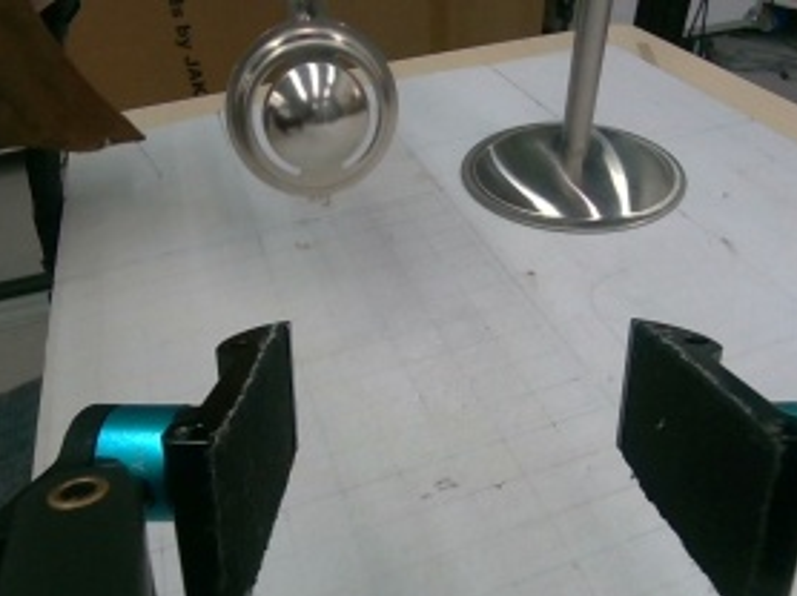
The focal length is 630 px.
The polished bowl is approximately 0.07 m in width.
